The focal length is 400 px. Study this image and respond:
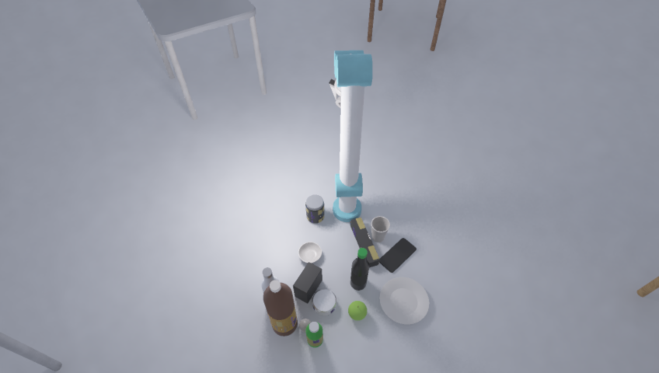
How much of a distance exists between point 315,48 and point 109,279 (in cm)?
164.2

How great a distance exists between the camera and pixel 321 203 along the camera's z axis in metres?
1.54

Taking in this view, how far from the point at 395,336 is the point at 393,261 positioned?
276mm

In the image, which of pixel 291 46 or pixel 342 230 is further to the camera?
pixel 291 46

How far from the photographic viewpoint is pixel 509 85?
215.4cm

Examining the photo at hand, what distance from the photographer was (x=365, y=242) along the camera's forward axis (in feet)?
4.95

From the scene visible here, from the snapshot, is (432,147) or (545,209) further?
(432,147)

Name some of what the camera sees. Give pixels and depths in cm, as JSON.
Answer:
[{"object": "cup", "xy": [380, 226], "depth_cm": 155.5}, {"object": "bottle", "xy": [314, 334], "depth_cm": 123.3}, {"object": "bowl", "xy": [309, 252], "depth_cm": 152.3}]

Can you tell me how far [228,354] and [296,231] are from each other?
510 mm

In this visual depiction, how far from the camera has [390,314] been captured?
1.36 m

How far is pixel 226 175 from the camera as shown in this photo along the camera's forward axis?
5.786 ft

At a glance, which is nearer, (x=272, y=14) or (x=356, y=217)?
(x=356, y=217)

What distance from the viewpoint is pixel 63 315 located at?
137.5cm

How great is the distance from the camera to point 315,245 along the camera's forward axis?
1526 millimetres

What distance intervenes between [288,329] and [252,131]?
1000 millimetres

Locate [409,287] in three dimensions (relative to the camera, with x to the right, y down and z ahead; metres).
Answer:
(0.290, 0.362, 1.431)

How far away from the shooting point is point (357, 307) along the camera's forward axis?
52.45 inches

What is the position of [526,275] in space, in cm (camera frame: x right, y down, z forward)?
(72.7, 32.9, 146.9)
